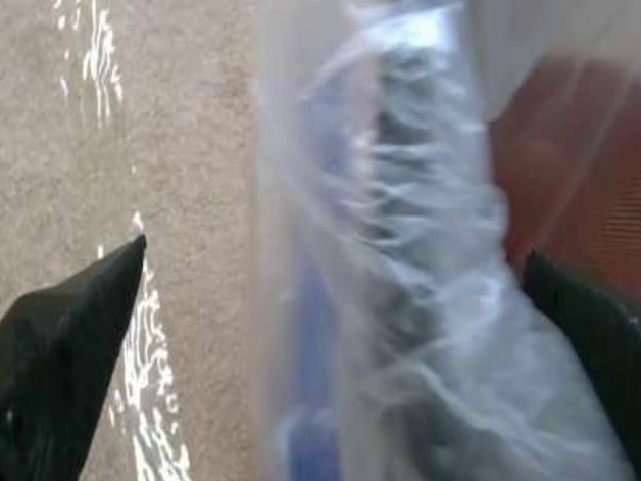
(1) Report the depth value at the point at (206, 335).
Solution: 32.5 centimetres
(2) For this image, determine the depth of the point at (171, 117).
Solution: 36.6 centimetres
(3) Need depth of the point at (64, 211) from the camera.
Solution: 33.7 centimetres
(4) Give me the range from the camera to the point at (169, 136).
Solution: 36.2 centimetres
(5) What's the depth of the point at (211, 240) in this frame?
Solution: 34.4 centimetres
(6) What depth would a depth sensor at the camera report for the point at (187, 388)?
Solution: 31.4 centimetres
